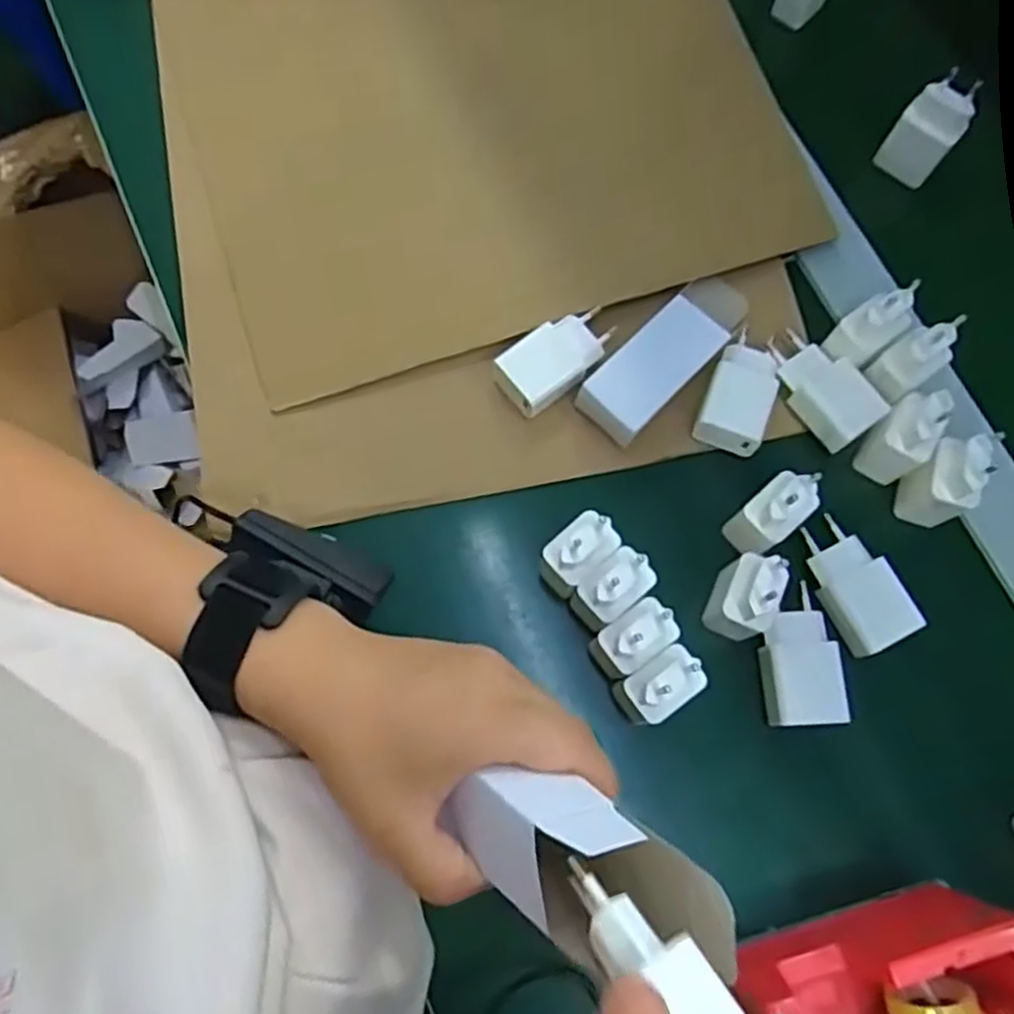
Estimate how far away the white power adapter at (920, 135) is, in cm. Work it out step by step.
Endpoints: (980, 80), (901, 184)
Real size ≈ 9.0 cm
Size in the image = sqrt((980 - 901)^2 + (184 - 80)^2) = 131 px
Focal length ≈ 770 px
Depth = focal length * real size / size in the image = 770 * 9.0 / 131 = 52.9 cm
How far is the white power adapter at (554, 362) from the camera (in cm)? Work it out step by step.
Endpoints: (498, 386), (599, 308)
Real size ≈ 7.9 cm
Size in the image = sqrt((599 - 498)^2 + (386 - 308)^2) = 128 px
Depth = focal length * real size / size in the image = 770 * 7.9 / 128 = 47.5 cm
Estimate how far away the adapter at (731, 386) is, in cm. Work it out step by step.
Endpoints: (745, 329), (702, 443)
Real size ≈ 7.6 cm
Size in the image = sqrt((745 - 702)^2 + (443 - 329)^2) = 122 px
Depth = focal length * real size / size in the image = 770 * 7.6 / 122 = 48.0 cm
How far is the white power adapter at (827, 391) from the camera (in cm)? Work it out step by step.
Endpoints: (788, 331), (872, 426)
Real size ≈ 8.0 cm
Size in the image = sqrt((872 - 788)^2 + (426 - 331)^2) = 127 px
Depth = focal length * real size / size in the image = 770 * 8.0 / 127 = 48.5 cm
